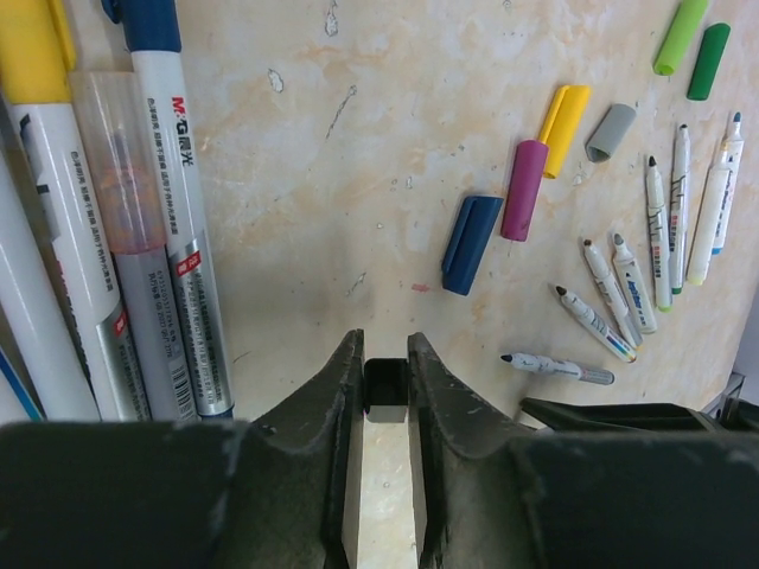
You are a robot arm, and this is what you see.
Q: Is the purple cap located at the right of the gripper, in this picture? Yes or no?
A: yes
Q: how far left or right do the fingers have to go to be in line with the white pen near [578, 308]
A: right 0.104 m
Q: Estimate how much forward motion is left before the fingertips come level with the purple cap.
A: approximately 0.083 m
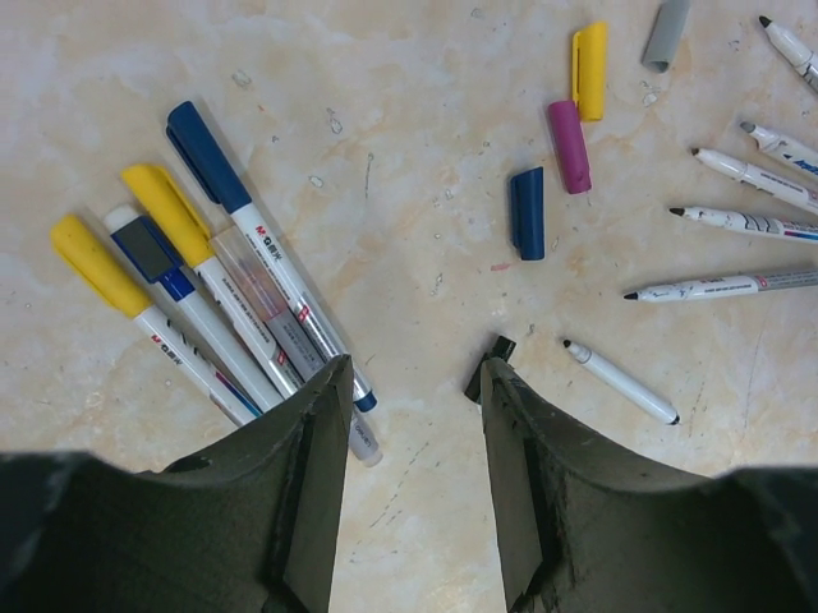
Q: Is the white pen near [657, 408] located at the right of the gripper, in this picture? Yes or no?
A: yes
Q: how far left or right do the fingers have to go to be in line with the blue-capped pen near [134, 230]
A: left 0.104 m
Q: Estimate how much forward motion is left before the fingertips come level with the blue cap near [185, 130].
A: approximately 0.084 m
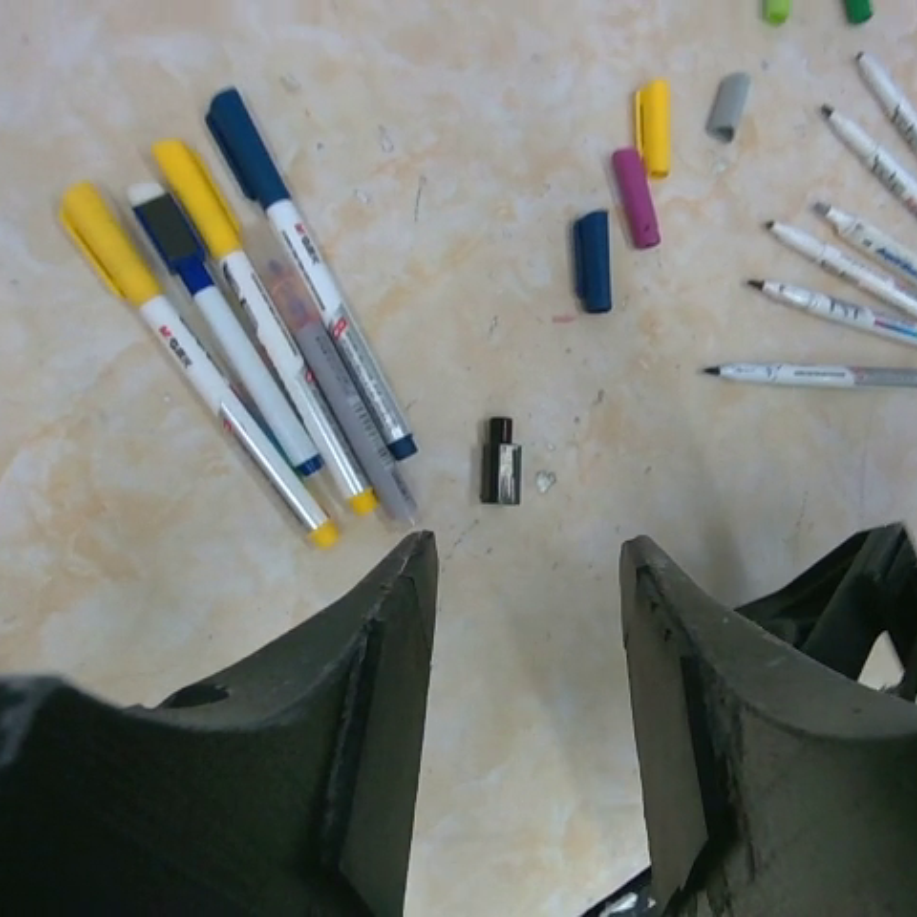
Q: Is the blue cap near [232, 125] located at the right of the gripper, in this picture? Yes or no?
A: no
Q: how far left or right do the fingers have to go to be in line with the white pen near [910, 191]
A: right 0.193 m
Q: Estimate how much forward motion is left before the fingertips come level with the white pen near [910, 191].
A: approximately 0.270 m
